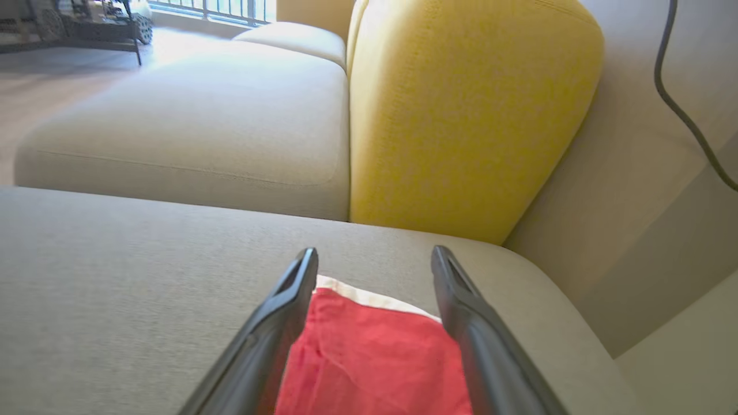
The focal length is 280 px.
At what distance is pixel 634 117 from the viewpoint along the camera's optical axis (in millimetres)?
351

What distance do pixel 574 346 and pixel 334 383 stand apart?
0.983ft

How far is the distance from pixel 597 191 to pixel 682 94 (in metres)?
0.14

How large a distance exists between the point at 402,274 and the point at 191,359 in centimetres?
21.5

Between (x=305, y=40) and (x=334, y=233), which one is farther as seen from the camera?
(x=305, y=40)

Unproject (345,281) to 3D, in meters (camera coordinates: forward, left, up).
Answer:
(0.300, 0.025, -0.078)

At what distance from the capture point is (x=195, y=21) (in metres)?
2.91

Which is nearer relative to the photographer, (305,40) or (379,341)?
(379,341)

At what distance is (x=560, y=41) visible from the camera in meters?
0.34

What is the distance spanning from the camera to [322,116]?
0.76 metres

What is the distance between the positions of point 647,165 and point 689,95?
3.30 inches

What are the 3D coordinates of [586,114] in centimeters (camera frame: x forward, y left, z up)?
(38.6, -29.5, 12.6)

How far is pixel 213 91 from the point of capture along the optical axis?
0.72 m

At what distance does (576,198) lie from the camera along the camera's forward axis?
1.402ft

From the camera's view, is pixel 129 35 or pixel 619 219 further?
pixel 129 35

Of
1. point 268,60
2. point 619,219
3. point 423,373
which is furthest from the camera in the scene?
point 268,60

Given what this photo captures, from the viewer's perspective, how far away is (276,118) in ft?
2.21

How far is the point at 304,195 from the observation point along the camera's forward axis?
0.54 m

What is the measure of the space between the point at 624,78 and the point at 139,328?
593 mm

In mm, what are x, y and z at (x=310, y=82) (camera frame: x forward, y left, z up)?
(984, 201, 427)

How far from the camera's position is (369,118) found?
1.583ft

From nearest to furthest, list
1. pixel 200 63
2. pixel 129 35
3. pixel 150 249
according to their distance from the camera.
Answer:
pixel 150 249
pixel 200 63
pixel 129 35

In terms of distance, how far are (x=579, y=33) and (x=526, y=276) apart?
32.6 centimetres
